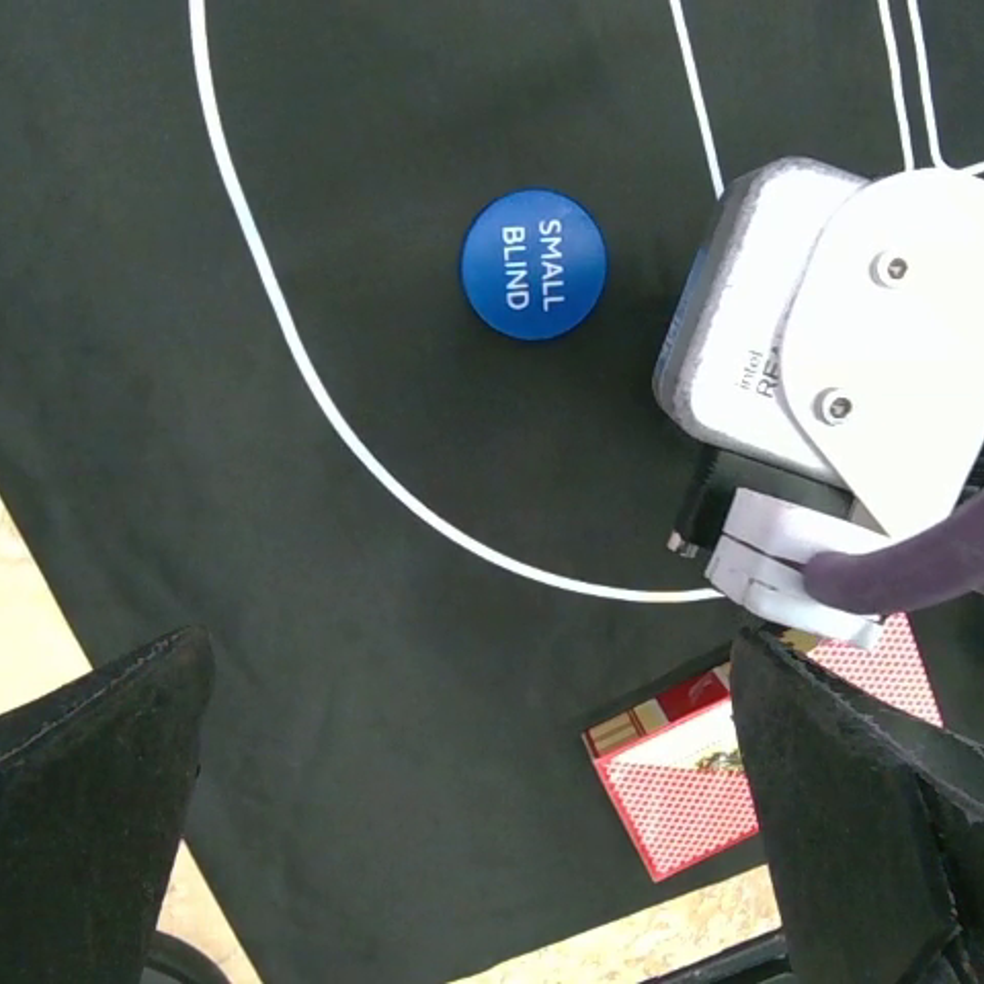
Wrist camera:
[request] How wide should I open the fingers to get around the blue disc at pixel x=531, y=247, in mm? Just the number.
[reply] 48
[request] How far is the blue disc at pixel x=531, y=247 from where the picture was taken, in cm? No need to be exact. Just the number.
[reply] 29
